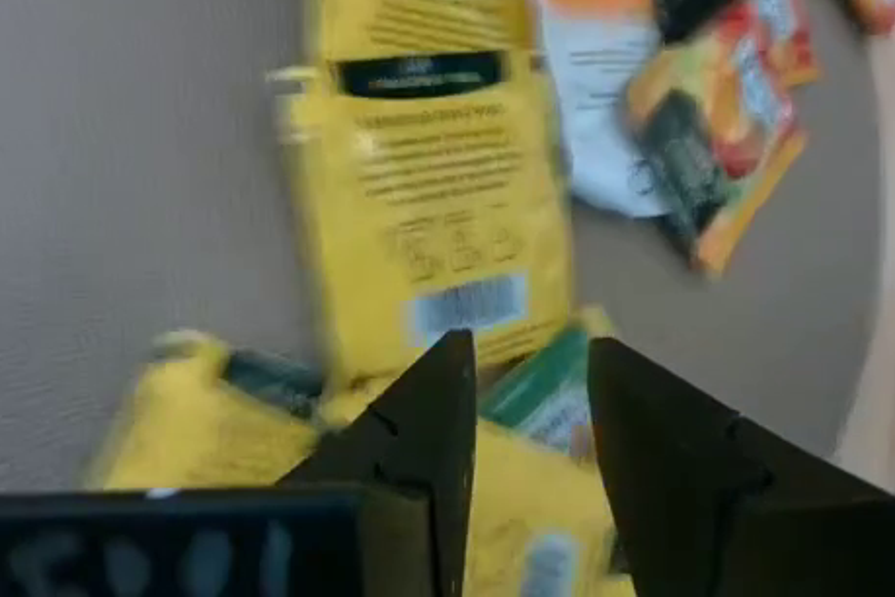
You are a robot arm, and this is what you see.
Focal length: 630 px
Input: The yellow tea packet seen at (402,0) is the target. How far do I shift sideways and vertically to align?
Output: Go 3.0 cm to the left and 6.0 cm up.
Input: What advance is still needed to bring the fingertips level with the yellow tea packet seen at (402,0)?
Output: It's 6.5 cm.
